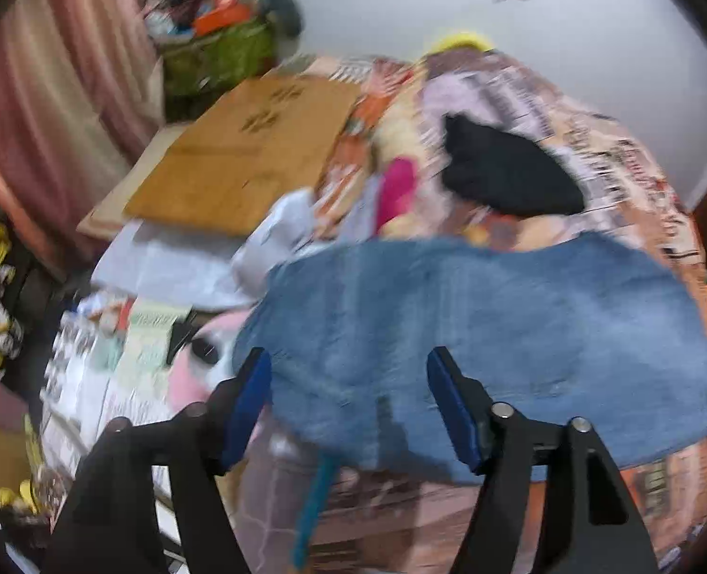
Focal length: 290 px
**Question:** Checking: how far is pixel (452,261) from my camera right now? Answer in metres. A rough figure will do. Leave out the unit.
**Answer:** 0.22

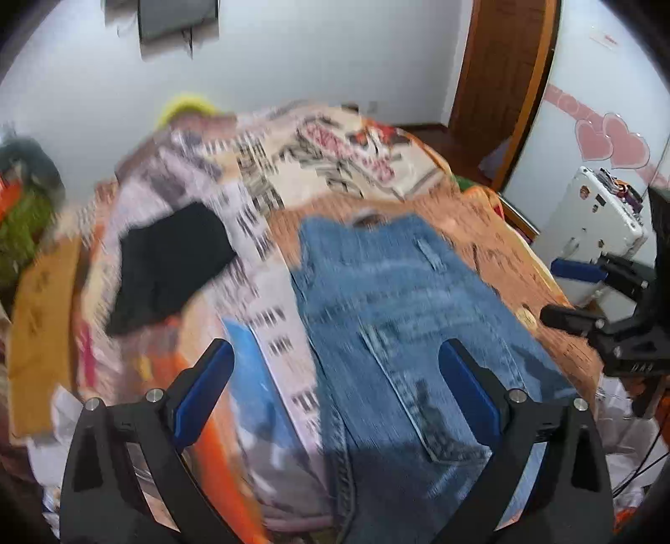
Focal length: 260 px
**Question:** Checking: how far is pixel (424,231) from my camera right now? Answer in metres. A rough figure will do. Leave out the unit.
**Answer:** 0.29

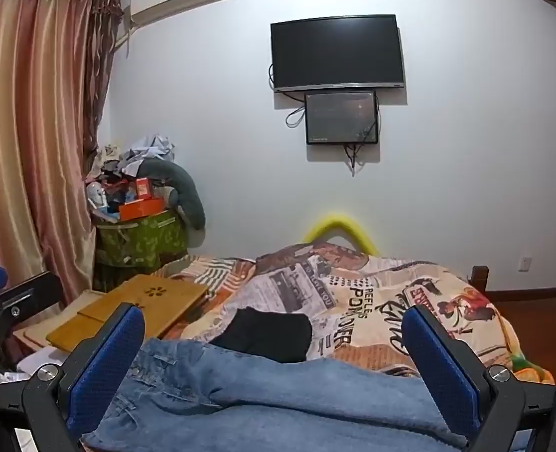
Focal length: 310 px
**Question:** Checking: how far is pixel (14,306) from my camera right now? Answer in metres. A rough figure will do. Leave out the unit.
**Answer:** 0.11

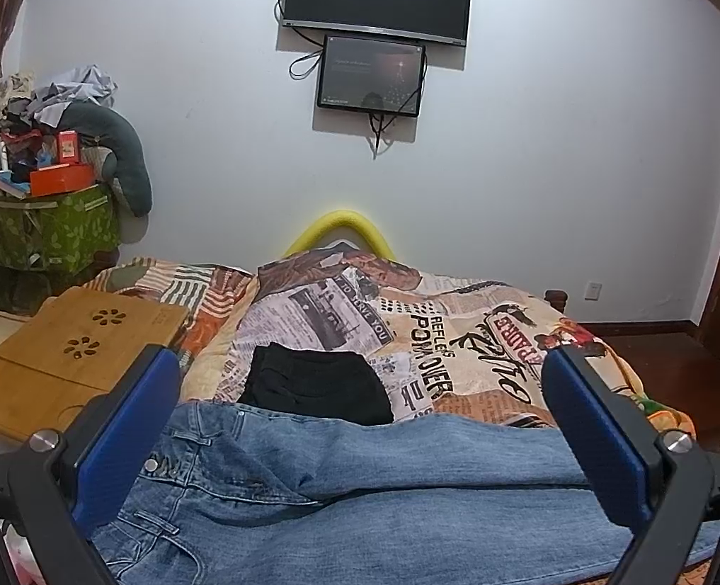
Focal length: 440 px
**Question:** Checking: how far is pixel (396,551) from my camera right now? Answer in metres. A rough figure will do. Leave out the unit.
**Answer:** 0.34

